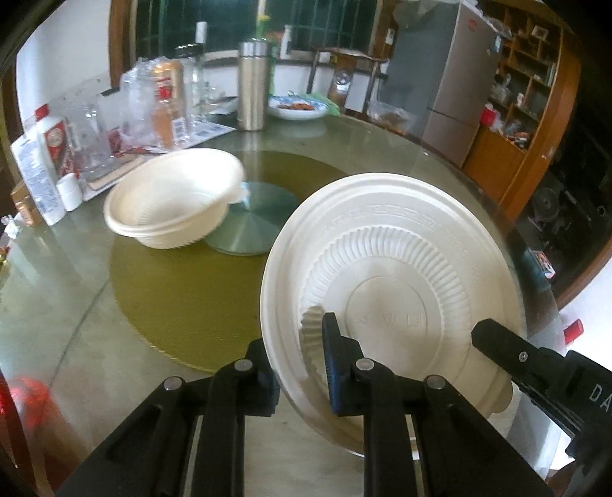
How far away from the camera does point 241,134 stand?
16.24 inches

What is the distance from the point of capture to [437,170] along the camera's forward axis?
47.0cm

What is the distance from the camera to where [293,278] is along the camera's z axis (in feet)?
0.329

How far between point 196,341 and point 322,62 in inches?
64.17

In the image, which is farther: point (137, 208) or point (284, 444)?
point (137, 208)

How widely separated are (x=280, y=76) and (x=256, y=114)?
46.48 inches

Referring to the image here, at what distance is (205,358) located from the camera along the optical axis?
154 millimetres

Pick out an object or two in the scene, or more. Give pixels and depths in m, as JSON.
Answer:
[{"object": "metal disc", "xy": [252, 221], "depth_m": 0.243}, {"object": "white disposable plate", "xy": [390, 283], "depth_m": 0.144}, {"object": "steel flask", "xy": [252, 84], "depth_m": 0.351}, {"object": "green turntable mat", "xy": [183, 290], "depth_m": 0.185}]

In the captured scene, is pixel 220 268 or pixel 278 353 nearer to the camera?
pixel 278 353

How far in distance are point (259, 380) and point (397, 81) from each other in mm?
1821

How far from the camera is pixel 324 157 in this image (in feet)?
1.314

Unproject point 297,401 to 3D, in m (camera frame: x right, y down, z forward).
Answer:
(-0.002, 0.050, 0.071)

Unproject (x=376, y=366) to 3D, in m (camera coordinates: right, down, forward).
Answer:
(0.027, 0.039, 0.077)

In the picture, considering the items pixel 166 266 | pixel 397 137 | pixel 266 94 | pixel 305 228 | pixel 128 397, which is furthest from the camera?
pixel 397 137

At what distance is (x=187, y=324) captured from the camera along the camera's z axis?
168 mm

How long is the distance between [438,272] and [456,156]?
6.001ft

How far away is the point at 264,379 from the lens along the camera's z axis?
75 mm

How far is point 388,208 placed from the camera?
0.135 meters
